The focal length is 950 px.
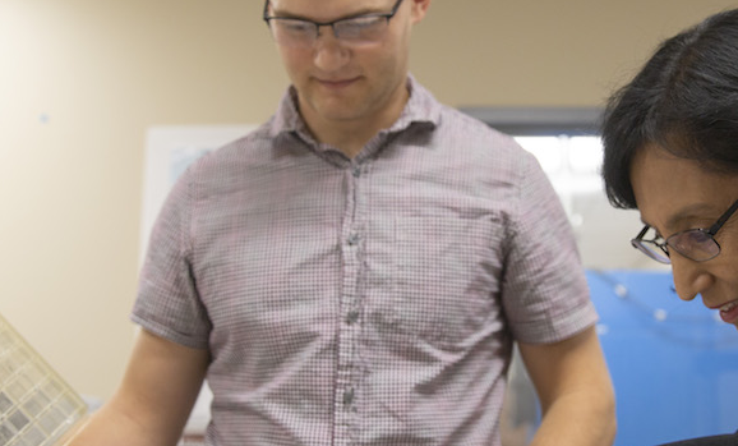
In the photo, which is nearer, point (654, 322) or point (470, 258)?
point (470, 258)

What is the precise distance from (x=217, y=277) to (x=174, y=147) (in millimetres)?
1747

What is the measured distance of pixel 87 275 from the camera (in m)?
2.91

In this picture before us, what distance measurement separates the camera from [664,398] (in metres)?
2.81

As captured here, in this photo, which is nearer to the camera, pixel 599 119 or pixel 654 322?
pixel 599 119

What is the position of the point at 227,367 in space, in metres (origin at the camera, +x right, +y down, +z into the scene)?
(-0.19, 0.19, 1.27)

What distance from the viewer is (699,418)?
2783 millimetres

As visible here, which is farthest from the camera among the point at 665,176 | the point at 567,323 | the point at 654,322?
the point at 654,322

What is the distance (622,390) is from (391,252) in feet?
5.94

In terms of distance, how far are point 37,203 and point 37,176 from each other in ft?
0.27

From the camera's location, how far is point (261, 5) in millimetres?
3069

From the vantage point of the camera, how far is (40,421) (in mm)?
1124

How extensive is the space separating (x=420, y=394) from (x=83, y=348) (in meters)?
1.91

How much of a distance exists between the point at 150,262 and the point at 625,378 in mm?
1874

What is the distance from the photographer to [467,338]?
1226mm

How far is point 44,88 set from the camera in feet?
10.0

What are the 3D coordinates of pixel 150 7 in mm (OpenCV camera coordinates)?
(-678, -669, 3107)

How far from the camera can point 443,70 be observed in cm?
301

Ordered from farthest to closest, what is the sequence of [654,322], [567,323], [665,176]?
[654,322] > [567,323] > [665,176]

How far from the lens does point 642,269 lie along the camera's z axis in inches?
114

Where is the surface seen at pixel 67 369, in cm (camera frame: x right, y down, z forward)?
(-88, 44, 285)

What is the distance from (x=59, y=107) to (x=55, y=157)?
0.16 metres

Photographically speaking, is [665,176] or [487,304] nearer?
[665,176]
